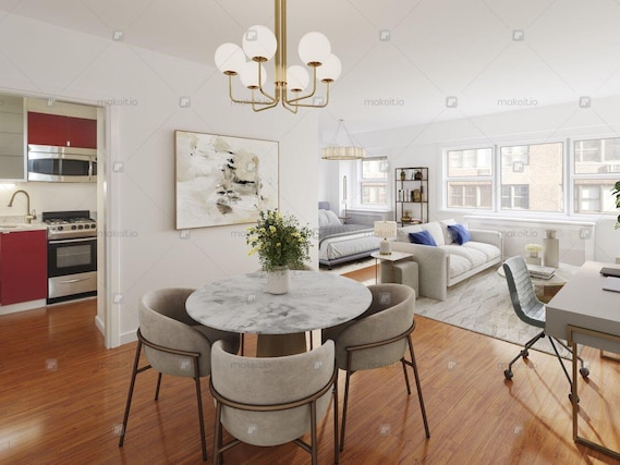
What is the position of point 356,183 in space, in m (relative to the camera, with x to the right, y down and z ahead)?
(1.15, -1.20, 8.94)

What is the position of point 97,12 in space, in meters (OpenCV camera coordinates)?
(-1.53, -1.59, 2.68)

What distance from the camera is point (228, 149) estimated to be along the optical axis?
388cm

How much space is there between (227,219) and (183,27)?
180cm

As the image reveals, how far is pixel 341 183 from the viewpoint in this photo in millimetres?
9008

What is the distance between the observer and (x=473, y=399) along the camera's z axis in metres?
2.43

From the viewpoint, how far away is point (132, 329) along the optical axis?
11.3ft

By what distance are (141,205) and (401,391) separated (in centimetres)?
270

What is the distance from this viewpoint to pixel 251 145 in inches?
160

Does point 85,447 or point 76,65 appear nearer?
point 85,447

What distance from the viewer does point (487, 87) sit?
465cm

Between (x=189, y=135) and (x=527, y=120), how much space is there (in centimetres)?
544

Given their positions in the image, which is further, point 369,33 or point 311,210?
point 311,210

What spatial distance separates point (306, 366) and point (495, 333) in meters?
2.70

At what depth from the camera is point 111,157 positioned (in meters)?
3.18

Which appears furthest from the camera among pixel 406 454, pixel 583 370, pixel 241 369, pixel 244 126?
pixel 244 126

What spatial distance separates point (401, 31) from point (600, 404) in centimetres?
305

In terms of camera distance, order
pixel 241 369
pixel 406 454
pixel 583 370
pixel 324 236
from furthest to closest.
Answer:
pixel 324 236, pixel 583 370, pixel 406 454, pixel 241 369

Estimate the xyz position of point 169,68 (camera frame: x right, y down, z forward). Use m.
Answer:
(-1.32, -1.55, 3.48)

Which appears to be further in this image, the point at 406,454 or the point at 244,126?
the point at 244,126

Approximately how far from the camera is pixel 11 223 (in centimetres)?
453

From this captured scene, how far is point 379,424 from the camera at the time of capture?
219 cm

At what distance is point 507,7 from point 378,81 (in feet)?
6.03
